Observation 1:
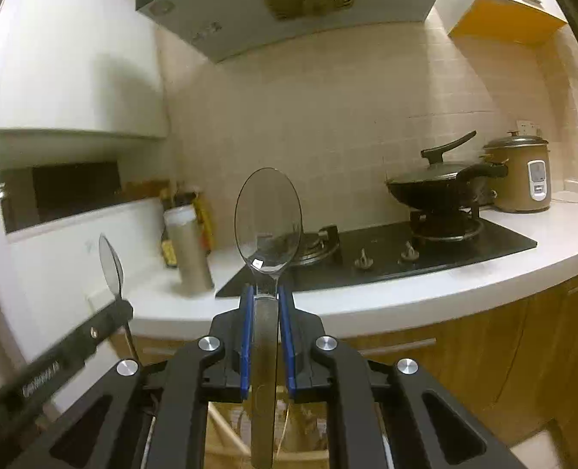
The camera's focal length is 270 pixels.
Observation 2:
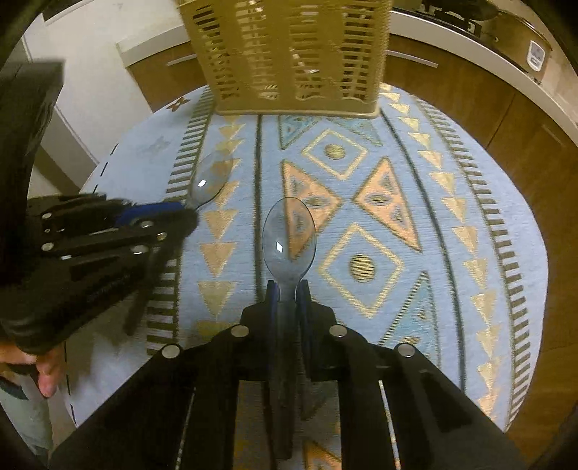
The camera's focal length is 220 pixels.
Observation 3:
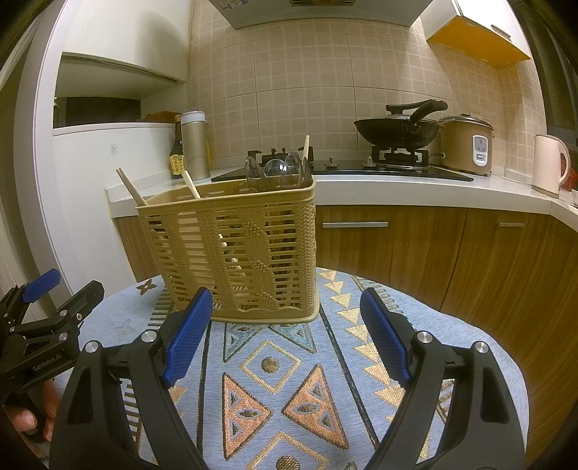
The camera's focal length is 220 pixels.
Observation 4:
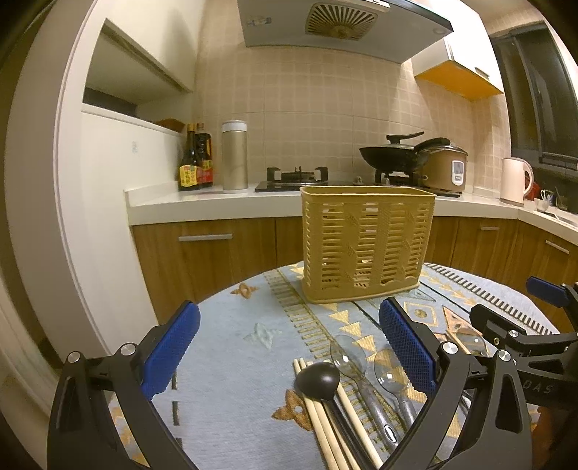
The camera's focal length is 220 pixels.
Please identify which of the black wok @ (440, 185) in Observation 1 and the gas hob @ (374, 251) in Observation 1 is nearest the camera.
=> The black wok.
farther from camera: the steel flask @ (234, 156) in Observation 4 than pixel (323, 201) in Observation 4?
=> Yep.
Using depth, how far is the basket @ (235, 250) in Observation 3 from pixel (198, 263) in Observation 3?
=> 4.7 centimeters.
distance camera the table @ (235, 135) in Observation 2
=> 20.2 centimeters.
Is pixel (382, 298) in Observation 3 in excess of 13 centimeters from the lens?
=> Yep.
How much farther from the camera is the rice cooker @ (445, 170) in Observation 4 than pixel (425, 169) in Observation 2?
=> 71.1 centimeters.
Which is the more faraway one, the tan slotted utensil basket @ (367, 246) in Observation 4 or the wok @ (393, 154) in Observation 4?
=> The wok.
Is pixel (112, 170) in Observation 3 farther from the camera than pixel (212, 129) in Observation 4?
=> Nope.
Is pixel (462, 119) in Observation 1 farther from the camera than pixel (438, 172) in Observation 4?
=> Nope.
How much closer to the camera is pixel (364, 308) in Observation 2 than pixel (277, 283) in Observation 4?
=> 21.7 centimeters.
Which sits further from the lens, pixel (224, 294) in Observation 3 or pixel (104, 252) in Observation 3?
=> Pixel (104, 252) in Observation 3.
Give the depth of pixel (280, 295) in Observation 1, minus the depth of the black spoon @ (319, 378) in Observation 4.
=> -4.7 centimeters.
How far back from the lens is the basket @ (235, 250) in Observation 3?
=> 19.7 centimeters.
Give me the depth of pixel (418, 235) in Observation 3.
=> 45.1 centimeters.
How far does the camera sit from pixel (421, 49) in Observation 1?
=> 73.0 centimeters.
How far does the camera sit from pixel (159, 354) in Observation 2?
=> 6.2 centimeters.
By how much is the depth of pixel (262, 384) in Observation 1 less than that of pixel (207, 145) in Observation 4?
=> 79.4 centimeters.
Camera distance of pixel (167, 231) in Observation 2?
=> 12.1 centimeters.
